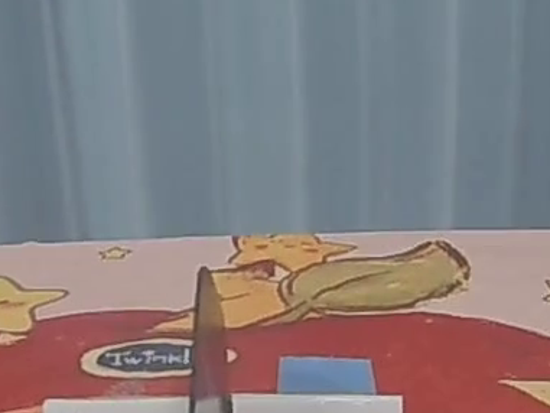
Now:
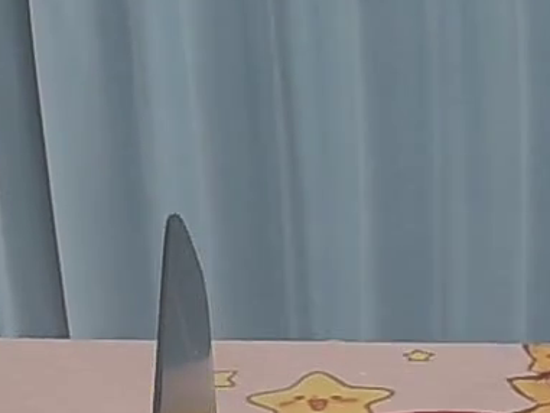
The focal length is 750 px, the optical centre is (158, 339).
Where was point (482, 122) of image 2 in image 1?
[251, 15]
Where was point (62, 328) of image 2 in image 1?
out of view
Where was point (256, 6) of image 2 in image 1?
out of view
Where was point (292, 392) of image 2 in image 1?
out of view
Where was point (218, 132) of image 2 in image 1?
out of view
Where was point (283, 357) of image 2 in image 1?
out of view
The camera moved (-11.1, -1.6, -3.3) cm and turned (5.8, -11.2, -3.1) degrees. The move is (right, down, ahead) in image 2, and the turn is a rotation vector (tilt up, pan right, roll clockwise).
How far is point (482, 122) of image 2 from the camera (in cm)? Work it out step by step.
In image 1: (251, 15)
Lens distortion: too large to triangulate
Depth: about 87.0 cm
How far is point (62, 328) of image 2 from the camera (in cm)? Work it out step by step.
In image 1: out of view, so can't triangulate
Depth: about 115.2 cm
